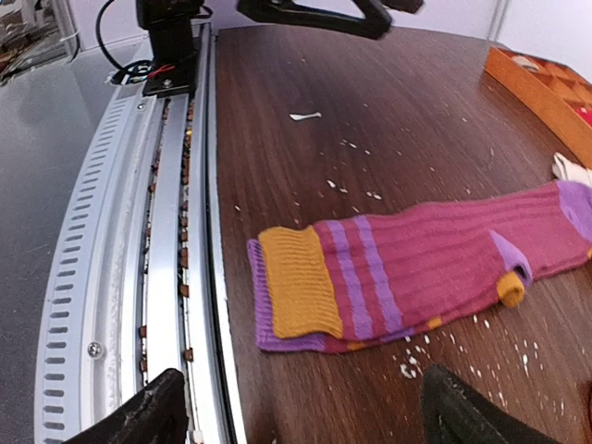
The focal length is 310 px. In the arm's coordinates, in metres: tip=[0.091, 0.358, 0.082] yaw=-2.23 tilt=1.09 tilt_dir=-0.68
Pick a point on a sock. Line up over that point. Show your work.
Sock: at (363, 281)
Spot straight below the gripper: (298, 408)
Gap right in the image ≈ 0.039 m
Gap up in the image ≈ 0.073 m
Image right, in the arm's axes = (cos(yaw), sin(yaw)) = (cos(-2.23), sin(-2.23)) = (-0.612, -0.790)
Image up, in the arm's axes = (-sin(yaw), cos(yaw)) = (0.790, -0.612)
Move = gap right × image right + gap up × image up = 0.039 × (-0.612, -0.790) + 0.073 × (0.790, -0.612) = (0.034, -0.075) m
Goal = tip + move = (0.091, 0.358) + (0.034, -0.075) = (0.125, 0.283) m
Length of the move = √(0.034² + (-0.075)²) = 0.082 m
Lined up to begin with (within 0.02 m)? 0.082 ≥ 0.02, so no
